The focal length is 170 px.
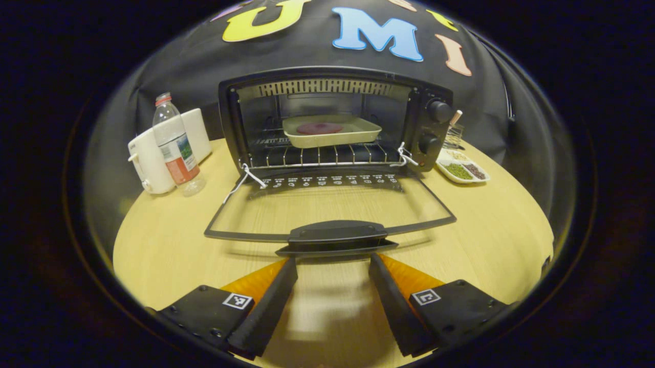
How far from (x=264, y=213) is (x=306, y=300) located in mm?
145

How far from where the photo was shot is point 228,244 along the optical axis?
17.1 centimetres

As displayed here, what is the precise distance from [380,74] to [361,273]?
265 millimetres

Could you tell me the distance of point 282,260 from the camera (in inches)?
5.36

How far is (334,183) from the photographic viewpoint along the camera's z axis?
0.268 metres

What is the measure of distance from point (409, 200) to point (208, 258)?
1.002 feet

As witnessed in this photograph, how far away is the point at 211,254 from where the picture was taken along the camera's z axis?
15.4 cm

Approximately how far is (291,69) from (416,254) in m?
0.292

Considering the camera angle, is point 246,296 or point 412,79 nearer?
point 246,296

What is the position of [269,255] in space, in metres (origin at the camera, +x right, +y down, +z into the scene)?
(-0.067, 0.089, 0.165)

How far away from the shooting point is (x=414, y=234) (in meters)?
0.183

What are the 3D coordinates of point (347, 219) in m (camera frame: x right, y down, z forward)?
(0.025, 0.049, 0.208)

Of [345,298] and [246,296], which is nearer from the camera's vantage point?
[246,296]

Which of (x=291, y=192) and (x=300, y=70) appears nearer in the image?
(x=300, y=70)

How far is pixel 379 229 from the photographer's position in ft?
0.466

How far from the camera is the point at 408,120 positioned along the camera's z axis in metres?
0.206

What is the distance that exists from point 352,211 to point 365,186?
0.208 ft

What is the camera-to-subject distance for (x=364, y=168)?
26.9 centimetres

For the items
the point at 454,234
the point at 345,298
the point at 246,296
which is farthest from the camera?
the point at 454,234

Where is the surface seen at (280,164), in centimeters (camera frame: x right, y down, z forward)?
(-7.6, -4.0, 25.4)

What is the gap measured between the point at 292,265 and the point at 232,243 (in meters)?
0.101

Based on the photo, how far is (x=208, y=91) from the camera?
36.4 cm

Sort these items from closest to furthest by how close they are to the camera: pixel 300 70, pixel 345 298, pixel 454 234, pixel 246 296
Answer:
1. pixel 246 296
2. pixel 345 298
3. pixel 300 70
4. pixel 454 234
